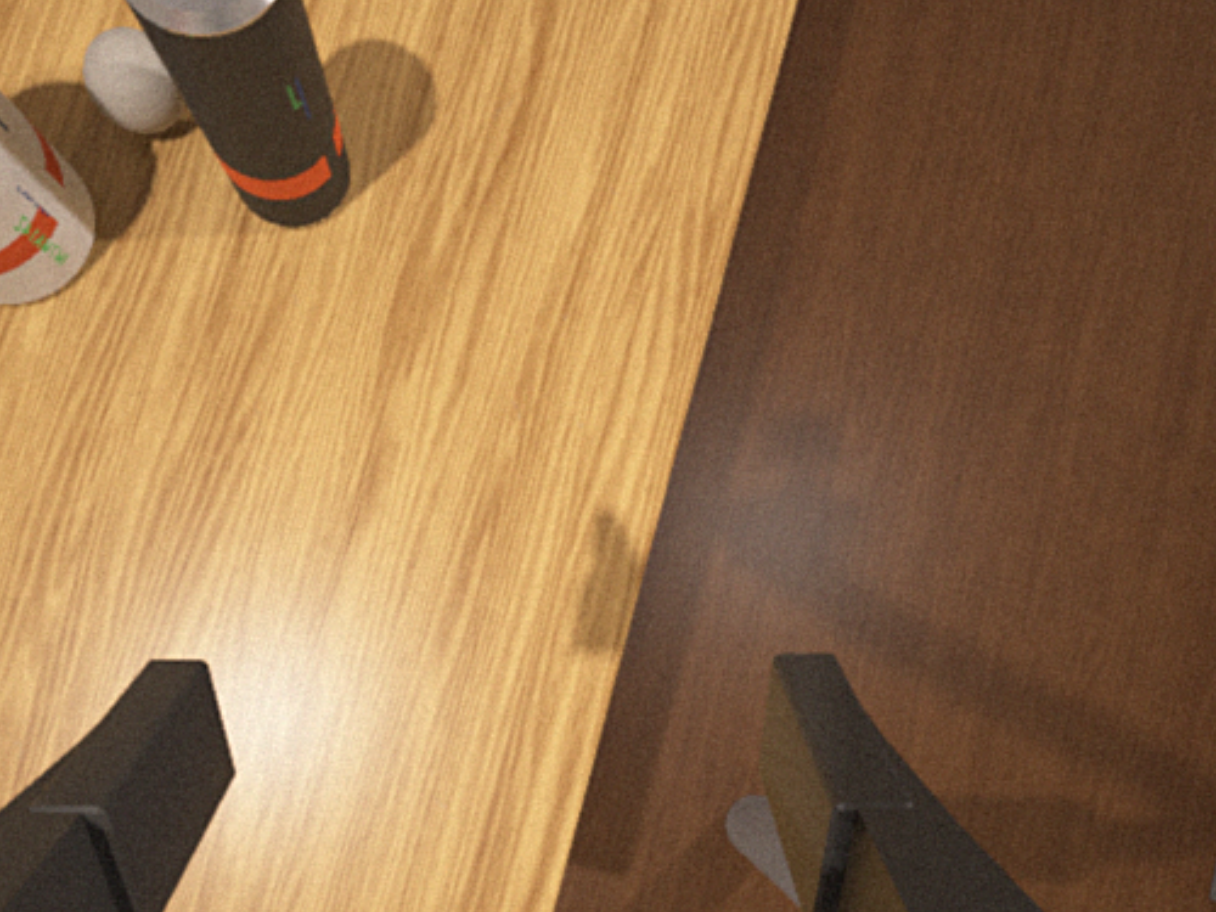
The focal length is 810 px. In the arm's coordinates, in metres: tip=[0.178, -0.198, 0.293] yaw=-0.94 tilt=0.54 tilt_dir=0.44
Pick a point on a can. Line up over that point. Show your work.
Can: pixel (234, 40)
Spot straight below the gripper: (481, 636)
Gap right in the image ≈ -0.076 m
Gap up in the image ≈ 0.189 m
Image right, in the arm's axes = (cos(yaw), sin(yaw)) = (cos(-0.94), sin(-0.94)) = (0.590, -0.808)
Image up, in the arm's axes = (-sin(yaw), cos(yaw)) = (0.808, 0.590)
Move = gap right × image right + gap up × image up = -0.076 × (0.590, -0.808) + 0.189 × (0.808, 0.590) = (0.108, 0.173) m
New position = tip + move = (0.178, -0.198) + (0.108, 0.173) = (0.286, -0.025) m
Distance to move = √(0.108² + 0.173²) = 0.204 m
Lined up before moving (within 0.02 m)? 0.204 ≥ 0.02, so no
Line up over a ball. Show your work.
Ball: pixel (130, 81)
Spot straight below the gripper: (481, 636)
Gap right in the image ≈ -0.144 m
Gap up in the image ≈ 0.233 m
Image right, in the arm's axes = (cos(yaw), sin(yaw)) = (cos(-0.94), sin(-0.94)) = (0.590, -0.808)
Image up, in the arm's axes = (-sin(yaw), cos(yaw)) = (0.808, 0.590)
Move = gap right × image right + gap up × image up = -0.144 × (0.590, -0.808) + 0.233 × (0.808, 0.590) = (0.103, 0.254) m
New position = tip + move = (0.178, -0.198) + (0.103, 0.254) = (0.281, 0.056) m
Distance to move = √(0.103² + 0.254²) = 0.274 m
Lined up before moving (within 0.02 m)? 0.274 ≥ 0.02, so no
